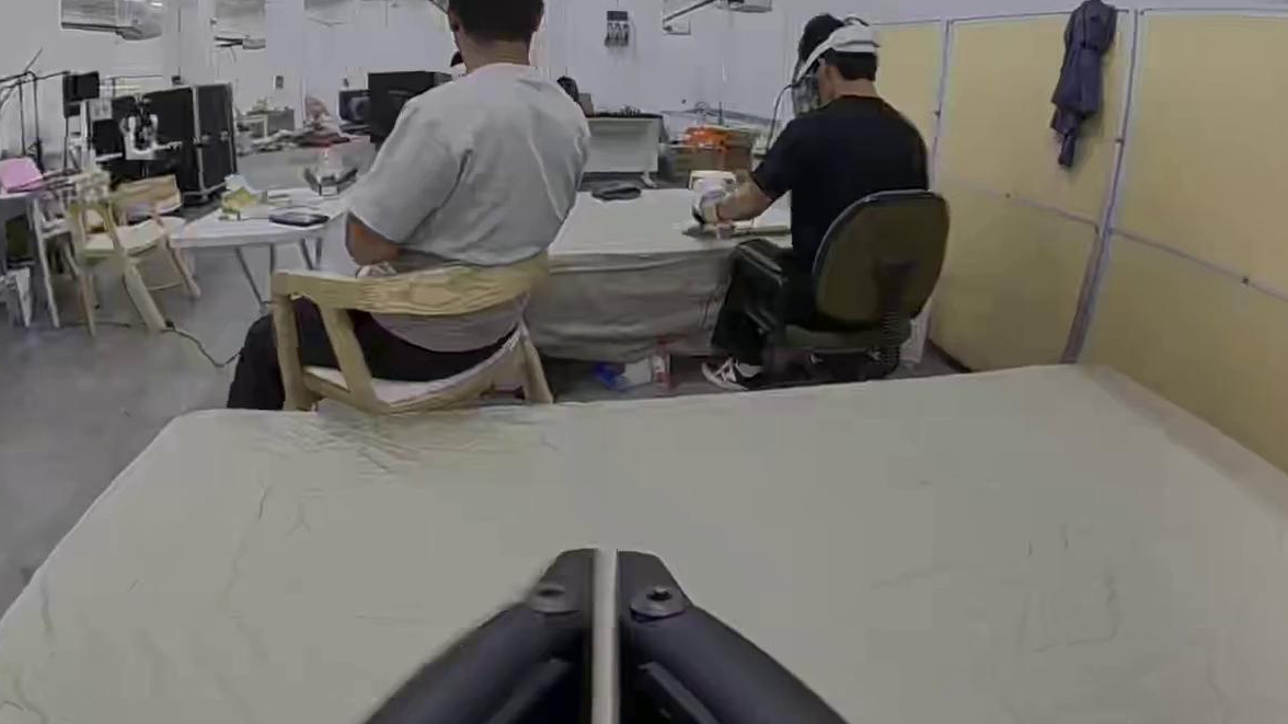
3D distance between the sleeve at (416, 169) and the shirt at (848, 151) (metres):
1.062
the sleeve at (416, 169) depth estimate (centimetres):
97.2
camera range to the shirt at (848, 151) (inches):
58.9
